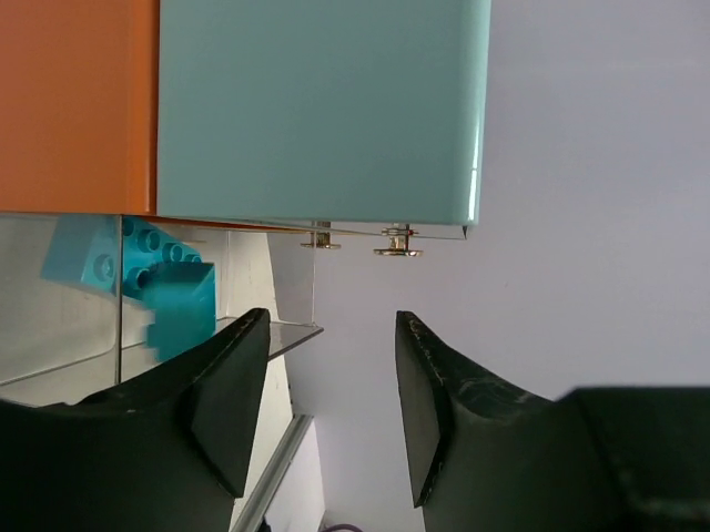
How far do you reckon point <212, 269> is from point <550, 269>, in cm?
45 centimeters
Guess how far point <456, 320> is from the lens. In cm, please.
58 centimeters
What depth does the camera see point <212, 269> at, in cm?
20 centimeters
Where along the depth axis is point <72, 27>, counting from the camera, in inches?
4 inches
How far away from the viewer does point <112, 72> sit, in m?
0.11 meters
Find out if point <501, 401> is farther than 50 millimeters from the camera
Yes
